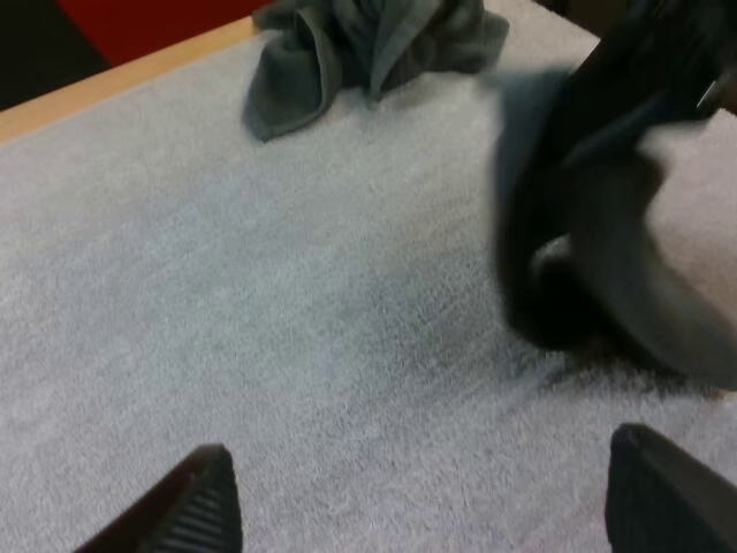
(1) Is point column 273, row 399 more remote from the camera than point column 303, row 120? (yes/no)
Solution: No.
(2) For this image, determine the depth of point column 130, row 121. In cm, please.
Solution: 58.7
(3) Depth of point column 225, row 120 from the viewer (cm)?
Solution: 59.2
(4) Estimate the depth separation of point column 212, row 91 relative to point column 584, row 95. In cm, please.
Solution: 31.7
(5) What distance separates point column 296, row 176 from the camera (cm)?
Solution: 55.4
